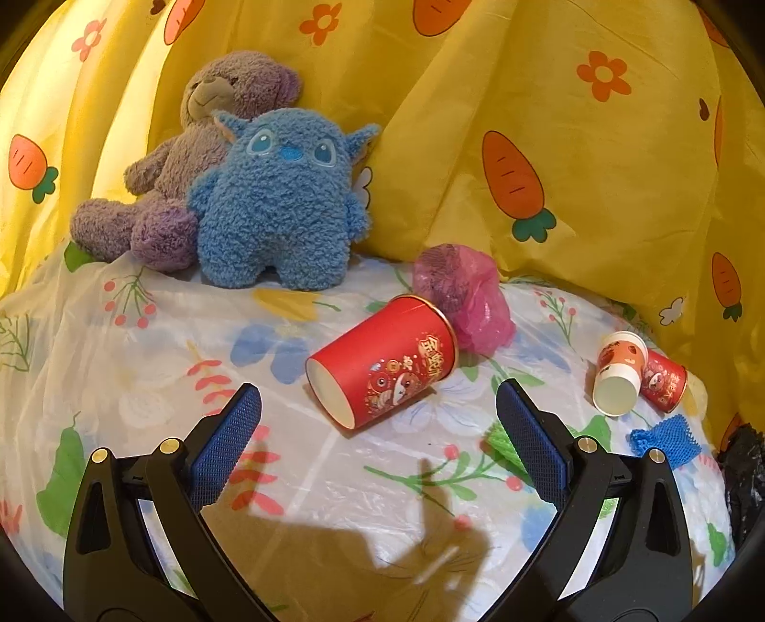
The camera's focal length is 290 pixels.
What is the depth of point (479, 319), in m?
0.226
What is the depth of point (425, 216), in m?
0.301
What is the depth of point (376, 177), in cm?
30.4
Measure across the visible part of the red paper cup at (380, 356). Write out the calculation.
Physical size ≈ 5.8 cm
Edge pixels: (358, 324), (410, 399)
Size in the image = √((410 − 358)² + (399 − 324)²) = 91 px
